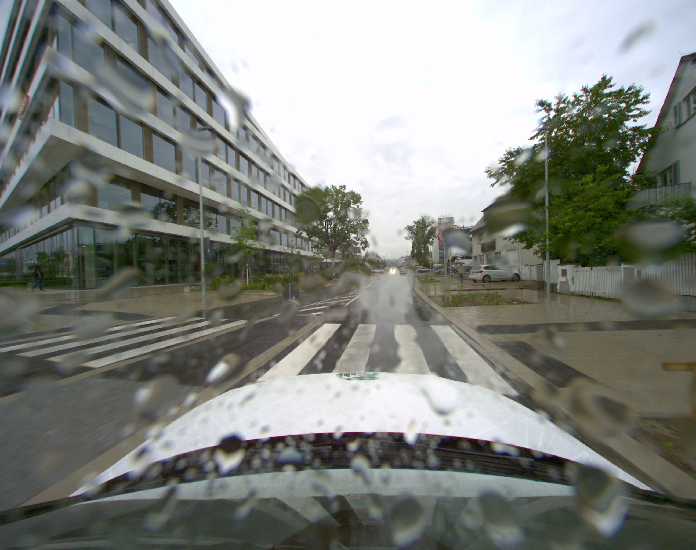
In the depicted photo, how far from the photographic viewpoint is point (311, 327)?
6.80 meters

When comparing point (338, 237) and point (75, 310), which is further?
point (338, 237)

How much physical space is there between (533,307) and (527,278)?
16900mm

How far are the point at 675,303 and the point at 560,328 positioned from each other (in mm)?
4729

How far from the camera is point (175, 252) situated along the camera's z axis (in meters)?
43.5

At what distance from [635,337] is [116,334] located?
36.8 ft

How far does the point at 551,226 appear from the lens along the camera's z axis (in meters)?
12.8

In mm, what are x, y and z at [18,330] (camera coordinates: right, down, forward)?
(-8540, 1431, 6642)

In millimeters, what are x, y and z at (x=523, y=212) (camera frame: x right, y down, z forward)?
(11218, -3991, 17123)

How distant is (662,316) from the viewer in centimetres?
653

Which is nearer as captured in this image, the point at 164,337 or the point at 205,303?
the point at 164,337

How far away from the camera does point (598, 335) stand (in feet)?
17.4

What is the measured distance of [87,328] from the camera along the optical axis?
22.7 ft

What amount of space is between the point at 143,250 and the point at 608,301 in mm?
45459

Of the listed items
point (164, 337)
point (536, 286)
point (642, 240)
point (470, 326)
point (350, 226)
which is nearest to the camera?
point (164, 337)

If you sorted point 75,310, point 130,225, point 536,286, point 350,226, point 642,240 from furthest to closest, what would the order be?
point 350,226
point 130,225
point 536,286
point 75,310
point 642,240

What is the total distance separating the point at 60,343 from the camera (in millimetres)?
5491

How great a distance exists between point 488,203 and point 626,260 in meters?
6.26

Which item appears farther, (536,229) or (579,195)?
(536,229)

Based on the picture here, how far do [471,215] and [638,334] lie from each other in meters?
6.90

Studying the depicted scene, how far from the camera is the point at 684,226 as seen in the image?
6.77m

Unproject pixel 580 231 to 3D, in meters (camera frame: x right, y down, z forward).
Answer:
(10.54, -1.94, 12.08)

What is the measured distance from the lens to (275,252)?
5029 cm
